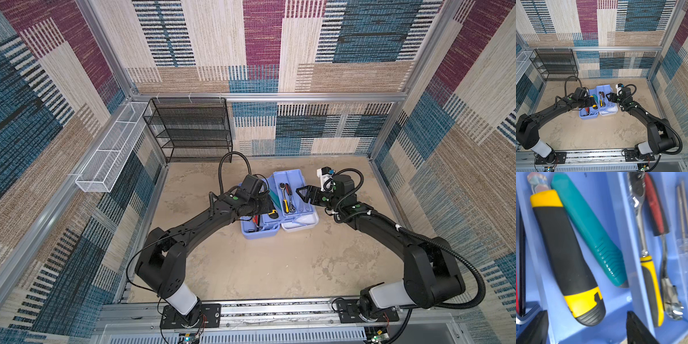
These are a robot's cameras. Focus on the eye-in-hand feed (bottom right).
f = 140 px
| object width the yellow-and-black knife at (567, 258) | 0.032 m |
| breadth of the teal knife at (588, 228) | 0.026 m |
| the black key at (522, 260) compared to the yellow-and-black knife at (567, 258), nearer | the yellow-and-black knife |
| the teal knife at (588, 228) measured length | 0.137 m |
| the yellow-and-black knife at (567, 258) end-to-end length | 0.156 m |
